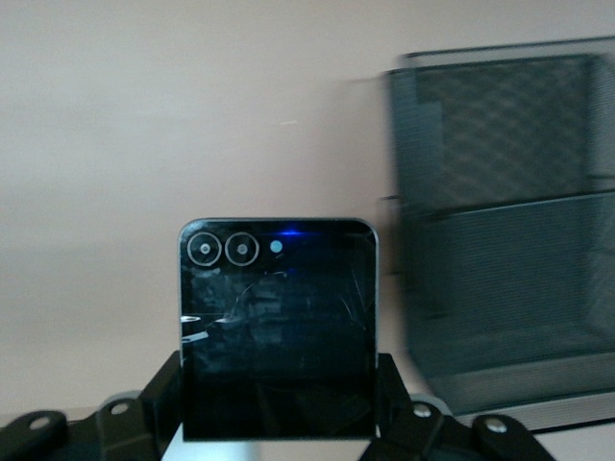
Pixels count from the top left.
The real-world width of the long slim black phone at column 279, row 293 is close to 7 centimeters.
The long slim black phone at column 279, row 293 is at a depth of 14 centimeters.
